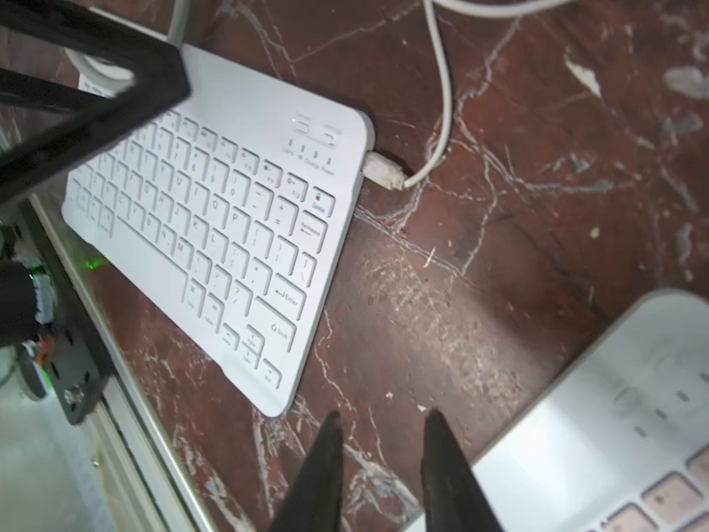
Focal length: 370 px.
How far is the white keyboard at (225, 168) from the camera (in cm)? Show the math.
Physical size ≈ 15.1 cm
Opposite edges: (169, 316), (262, 74)
Size in the image = sqrt((262 - 169)^2 + (316 - 74)^2) = 259 px
Depth = focal length * physical size / size in the image = 370 * 15.1 / 259 = 21.6 cm
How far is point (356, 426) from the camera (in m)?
0.170
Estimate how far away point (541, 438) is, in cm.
12.5
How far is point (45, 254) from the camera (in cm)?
30.2
